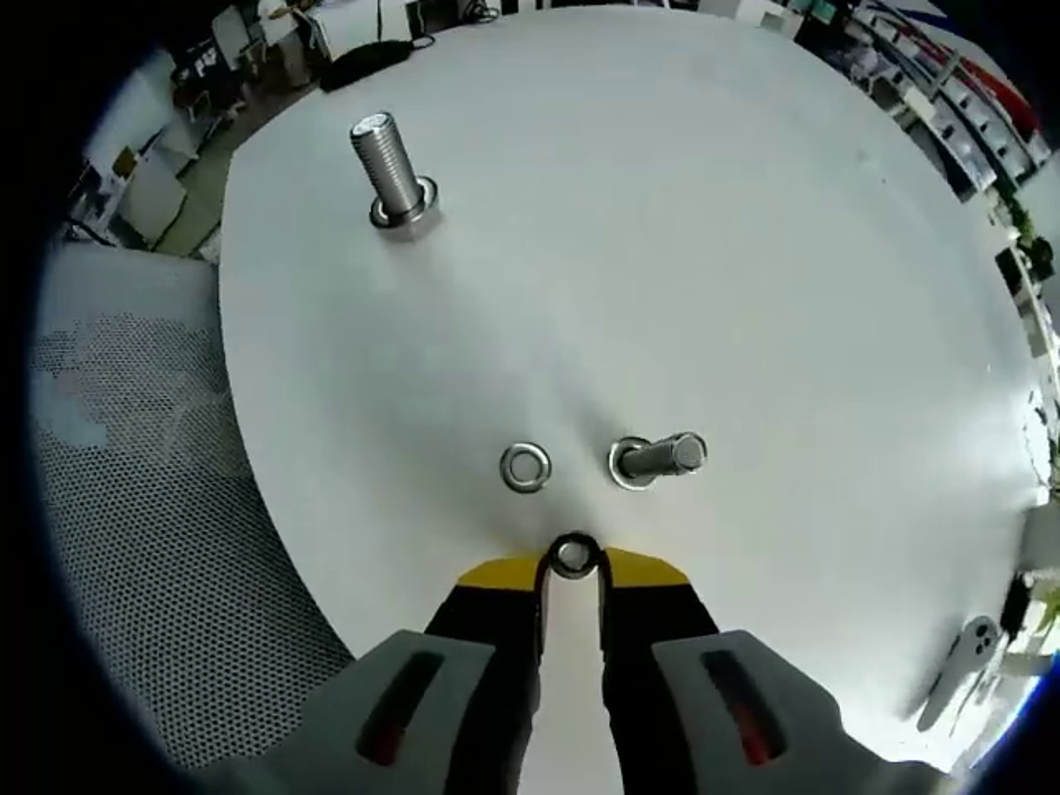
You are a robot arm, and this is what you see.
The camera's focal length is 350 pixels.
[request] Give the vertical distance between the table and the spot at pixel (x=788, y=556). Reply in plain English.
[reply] Its height is 0.0cm.
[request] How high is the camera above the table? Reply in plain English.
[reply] It's 13.3cm up.
